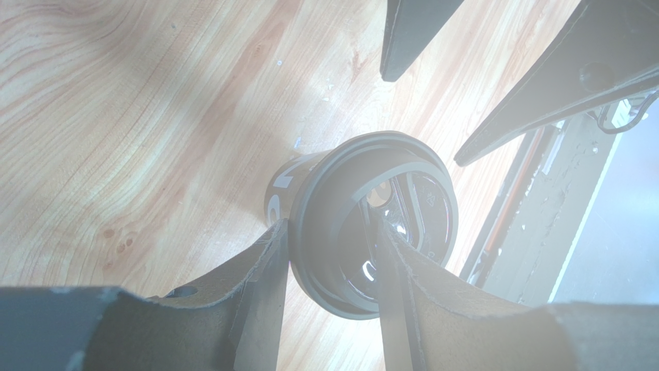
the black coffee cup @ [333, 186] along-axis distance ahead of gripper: 0.8 cm.
